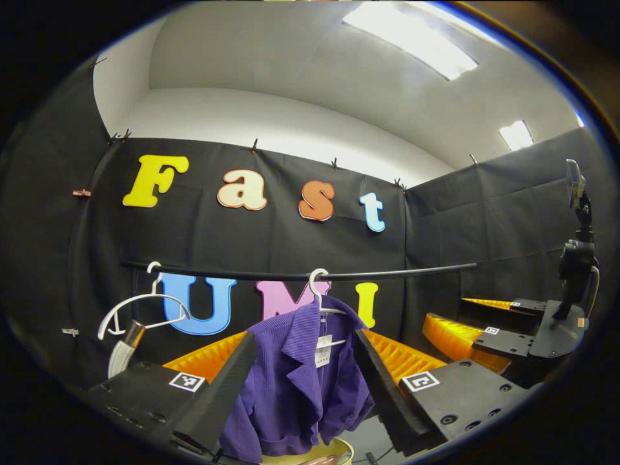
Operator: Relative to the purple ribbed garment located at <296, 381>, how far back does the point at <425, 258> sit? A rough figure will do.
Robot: Approximately 82 cm.
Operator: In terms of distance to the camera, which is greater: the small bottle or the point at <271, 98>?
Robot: I don't see any small bottle in this image.
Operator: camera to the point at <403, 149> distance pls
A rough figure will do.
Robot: Approximately 221 cm.
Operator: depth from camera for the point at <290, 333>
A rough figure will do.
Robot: Approximately 32 cm.
